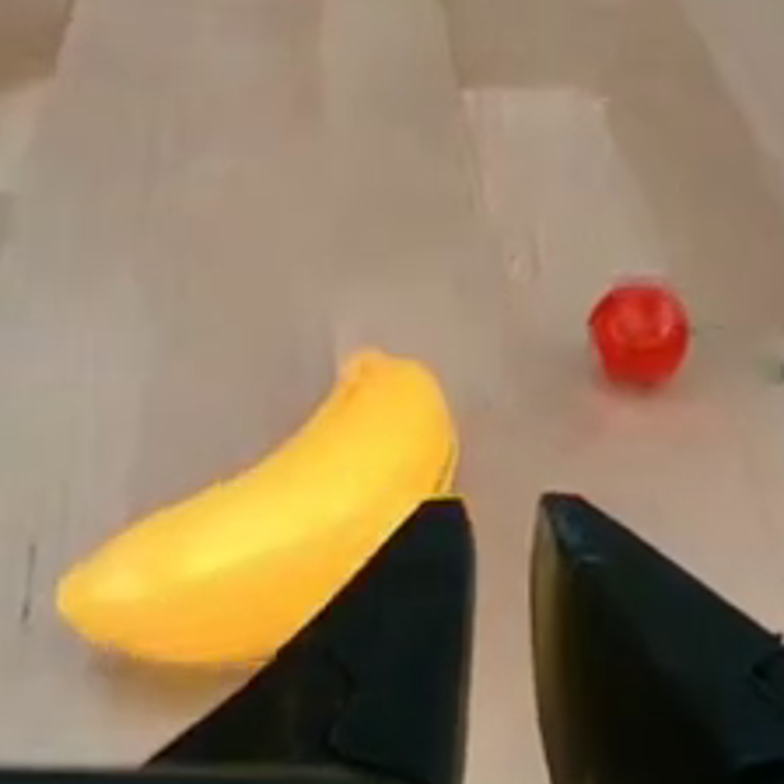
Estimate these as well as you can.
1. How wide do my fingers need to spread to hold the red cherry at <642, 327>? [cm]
2.3
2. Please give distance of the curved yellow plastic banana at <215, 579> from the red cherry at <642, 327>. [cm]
12.3
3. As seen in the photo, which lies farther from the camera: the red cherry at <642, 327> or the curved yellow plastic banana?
red cherry
